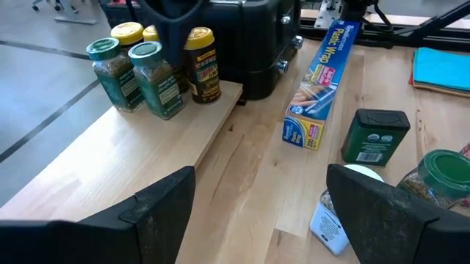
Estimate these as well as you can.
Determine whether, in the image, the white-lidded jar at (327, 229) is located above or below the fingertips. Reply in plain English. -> In the image, the white-lidded jar at (327, 229) is below the fingertips.
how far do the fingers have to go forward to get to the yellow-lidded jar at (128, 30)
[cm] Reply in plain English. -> 29.1 cm or so.
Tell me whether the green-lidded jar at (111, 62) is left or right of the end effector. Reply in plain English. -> Left, no doubt.
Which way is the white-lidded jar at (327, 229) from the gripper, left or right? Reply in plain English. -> Should be right.
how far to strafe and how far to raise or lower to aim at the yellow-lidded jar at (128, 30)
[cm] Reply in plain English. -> Needs 17.5 cm left and 8.1 cm up to point at the yellow-lidded jar at (128, 30).
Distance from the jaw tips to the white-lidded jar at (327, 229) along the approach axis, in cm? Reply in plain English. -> Close to 10.5 cm.
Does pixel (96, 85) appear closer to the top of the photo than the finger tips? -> Yes.
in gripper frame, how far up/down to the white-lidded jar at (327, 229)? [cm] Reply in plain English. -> In the tool frame, the vertical correction needed to align with the white-lidded jar at (327, 229) is 12.6 cm down.
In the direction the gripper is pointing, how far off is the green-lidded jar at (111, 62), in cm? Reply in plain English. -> About 25.2 cm.
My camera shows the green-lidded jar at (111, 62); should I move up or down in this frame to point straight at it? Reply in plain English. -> It's up.
